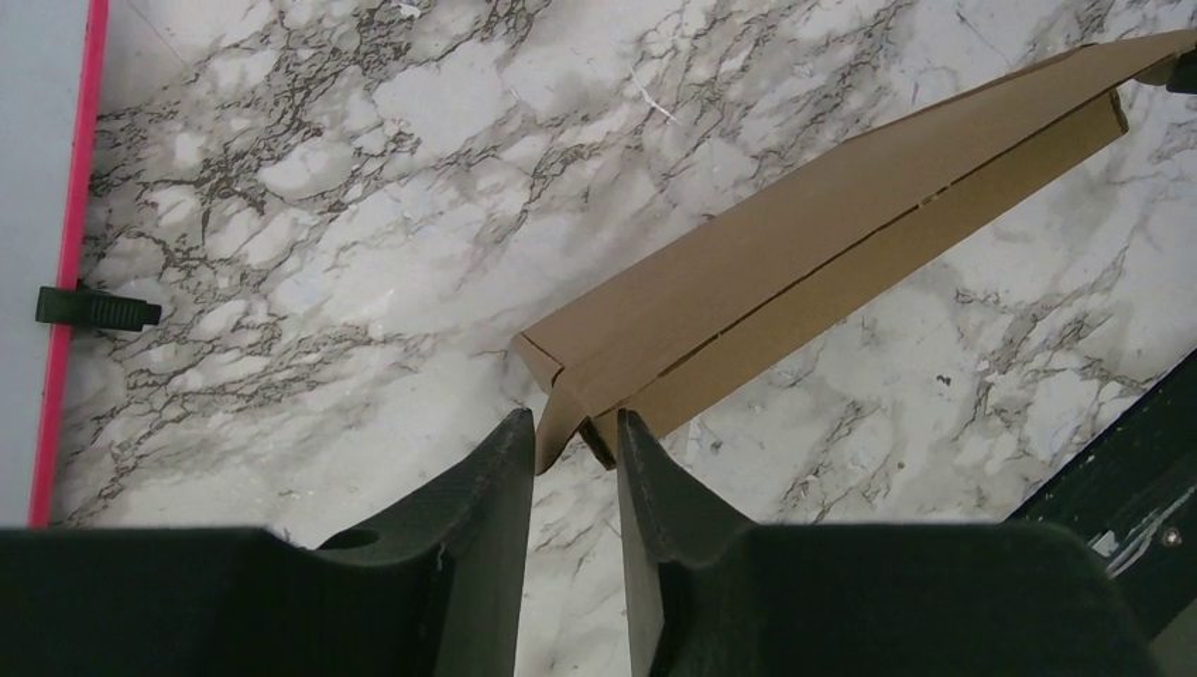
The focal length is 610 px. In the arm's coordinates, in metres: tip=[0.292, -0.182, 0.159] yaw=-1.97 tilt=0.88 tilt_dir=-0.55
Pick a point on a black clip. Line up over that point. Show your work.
Black clip: at (68, 306)
Going straight down, the gripper lands at: (567, 417)
Error right in the picture ≈ -0.170 m
Error up in the picture ≈ 0.032 m
Picture right, in the arm's axes = (cos(yaw), sin(yaw)) = (cos(-1.97), sin(-1.97)) = (-0.389, -0.921)
Picture up, in the arm's axes = (-sin(yaw), cos(yaw)) = (0.921, -0.389)
Move = error right × picture right + error up × picture up = -0.170 × (-0.389, -0.921) + 0.032 × (0.921, -0.389) = (0.096, 0.144) m
Target = tip + move = (0.292, -0.182) + (0.096, 0.144) = (0.388, -0.038) m
Distance to move = √(0.096² + 0.144²) = 0.173 m
Lined up before moving (within 0.02 m)? 0.173 ≥ 0.02, so no
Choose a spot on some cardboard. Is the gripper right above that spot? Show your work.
Cardboard: at (671, 334)
Going straight down, the gripper lands at: (567, 417)
Error right in the picture ≈ 0.029 m
Error up in the picture ≈ 0.022 m
Picture right, in the arm's axes = (cos(yaw), sin(yaw)) = (cos(-1.97), sin(-1.97)) = (-0.389, -0.921)
Picture up, in the arm's axes = (-sin(yaw), cos(yaw)) = (0.921, -0.389)
Move = error right × picture right + error up × picture up = 0.029 × (-0.389, -0.921) + 0.022 × (0.921, -0.389) = (0.009, -0.035) m
Target = tip + move = (0.292, -0.182) + (0.009, -0.035) = (0.301, -0.217) m
Distance to move = √(0.009² + (-0.035)²) = 0.036 m
Lined up (within 0.02 m)? 0.036 ≥ 0.02, so no
